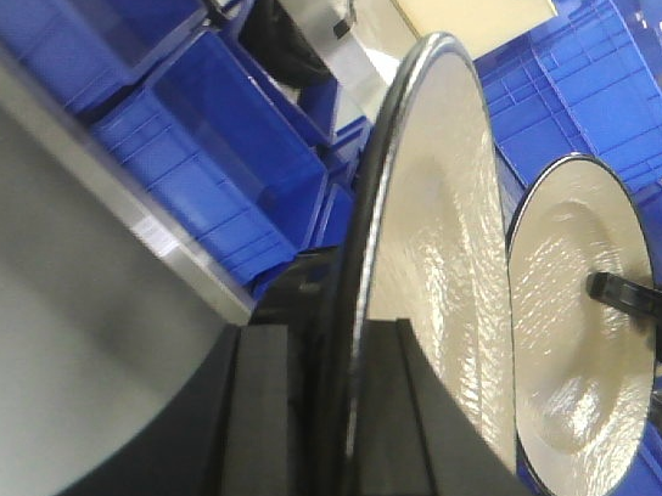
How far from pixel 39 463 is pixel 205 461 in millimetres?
1220

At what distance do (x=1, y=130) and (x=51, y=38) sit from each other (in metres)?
0.531

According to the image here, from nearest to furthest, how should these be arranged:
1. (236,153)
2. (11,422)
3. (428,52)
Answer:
1. (428,52)
2. (11,422)
3. (236,153)

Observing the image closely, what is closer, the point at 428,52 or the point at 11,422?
the point at 428,52

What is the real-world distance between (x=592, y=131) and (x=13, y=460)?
128.2 cm

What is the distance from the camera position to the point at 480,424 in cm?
21.7

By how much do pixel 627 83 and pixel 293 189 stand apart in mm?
704

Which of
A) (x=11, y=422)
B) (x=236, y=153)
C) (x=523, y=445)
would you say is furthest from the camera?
(x=236, y=153)

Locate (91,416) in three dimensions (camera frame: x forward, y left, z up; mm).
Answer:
(1239, 488, -343)

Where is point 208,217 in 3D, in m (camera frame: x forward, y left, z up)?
(1.043, 0.214, 0.055)

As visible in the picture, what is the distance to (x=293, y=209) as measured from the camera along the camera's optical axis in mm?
1230

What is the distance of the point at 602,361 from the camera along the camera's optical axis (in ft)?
1.545

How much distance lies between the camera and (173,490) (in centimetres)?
7.0

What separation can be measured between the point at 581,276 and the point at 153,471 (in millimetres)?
441

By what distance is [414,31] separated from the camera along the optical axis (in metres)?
1.000

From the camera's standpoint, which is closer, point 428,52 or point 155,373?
point 428,52

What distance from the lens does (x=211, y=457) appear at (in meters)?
0.077

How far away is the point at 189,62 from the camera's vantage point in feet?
3.868

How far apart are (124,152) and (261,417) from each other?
3.240 feet

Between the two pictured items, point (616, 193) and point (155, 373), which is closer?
point (616, 193)

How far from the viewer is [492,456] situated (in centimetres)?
8.1

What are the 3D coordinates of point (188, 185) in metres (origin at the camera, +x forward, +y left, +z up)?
(1.021, 0.246, 0.108)

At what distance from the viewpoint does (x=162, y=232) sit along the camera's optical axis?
1.056 m
